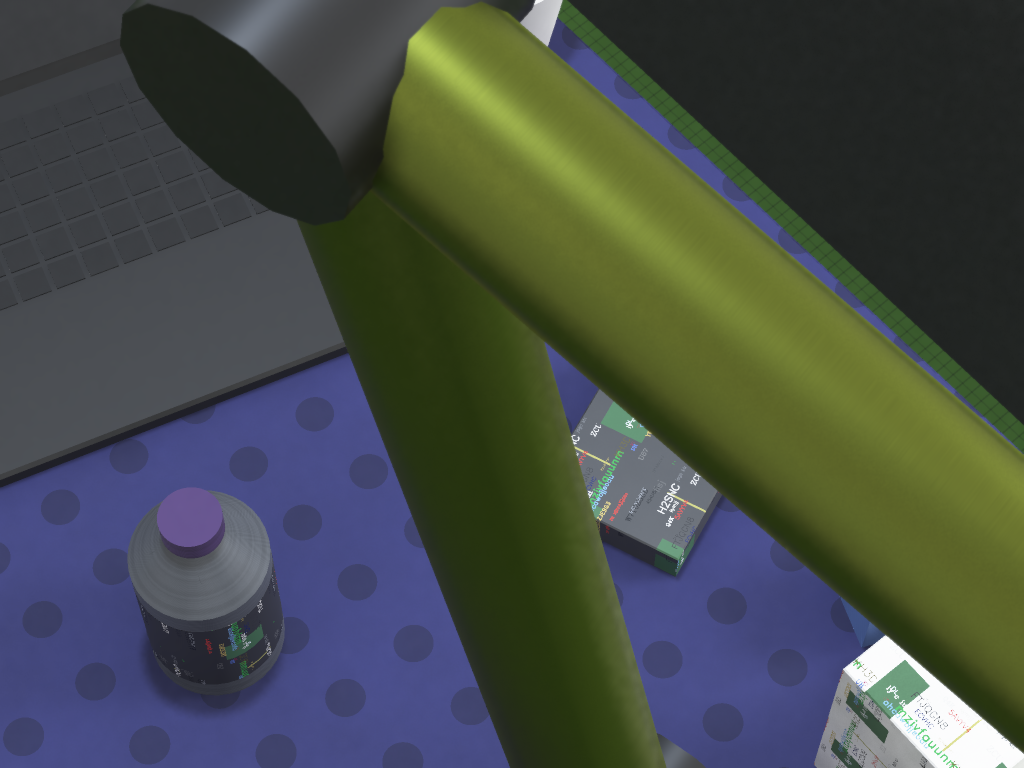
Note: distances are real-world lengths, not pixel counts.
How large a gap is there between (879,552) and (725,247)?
8.7cm

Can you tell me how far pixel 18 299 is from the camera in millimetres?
1423

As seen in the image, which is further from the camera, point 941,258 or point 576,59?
point 941,258

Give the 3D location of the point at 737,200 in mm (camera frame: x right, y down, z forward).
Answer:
(123, -100, 1467)

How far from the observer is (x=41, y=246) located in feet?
4.71

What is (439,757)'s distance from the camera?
131.8 centimetres

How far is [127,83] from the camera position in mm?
1485

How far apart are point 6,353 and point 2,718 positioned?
0.654 ft

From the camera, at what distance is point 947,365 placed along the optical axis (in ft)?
7.16

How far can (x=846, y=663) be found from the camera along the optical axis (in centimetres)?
134.2

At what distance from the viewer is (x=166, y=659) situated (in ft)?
4.30

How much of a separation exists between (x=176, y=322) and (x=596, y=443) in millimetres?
233

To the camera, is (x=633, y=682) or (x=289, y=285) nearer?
(x=633, y=682)

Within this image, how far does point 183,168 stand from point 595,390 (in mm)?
258

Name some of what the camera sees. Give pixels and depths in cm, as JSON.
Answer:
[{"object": "bottle", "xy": [207, 591], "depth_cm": 124.1}]

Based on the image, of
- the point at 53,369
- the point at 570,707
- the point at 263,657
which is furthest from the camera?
the point at 53,369

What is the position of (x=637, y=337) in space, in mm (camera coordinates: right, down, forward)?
(32, -12, 686)

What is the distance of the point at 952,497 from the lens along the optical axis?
2.231 ft
